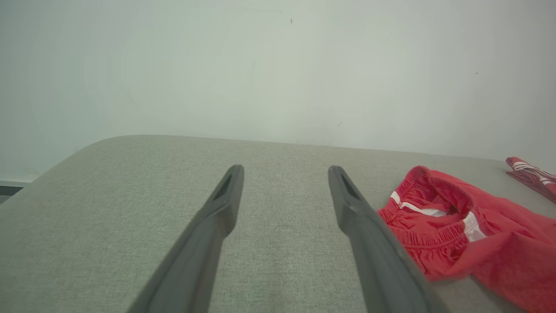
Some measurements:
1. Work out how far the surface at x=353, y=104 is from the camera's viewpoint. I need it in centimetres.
Maybe 61.8 centimetres.
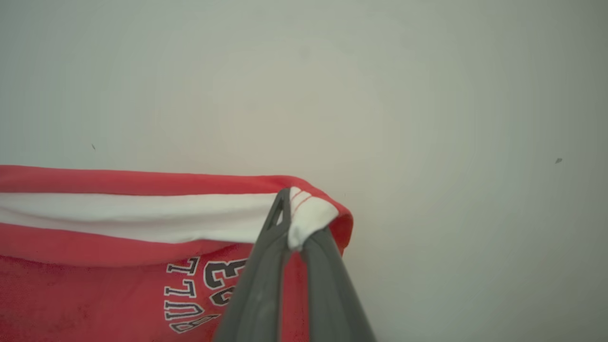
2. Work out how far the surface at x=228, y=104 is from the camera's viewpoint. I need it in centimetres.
Maybe 27.6 centimetres.
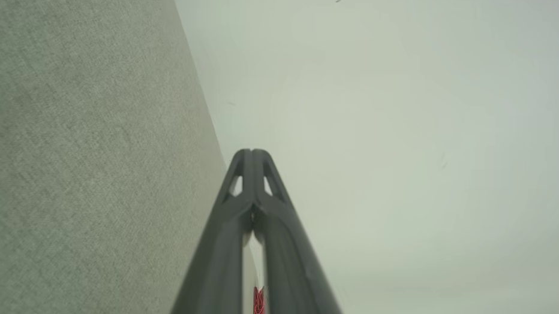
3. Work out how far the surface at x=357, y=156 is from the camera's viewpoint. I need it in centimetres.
Maybe 71.2 centimetres.
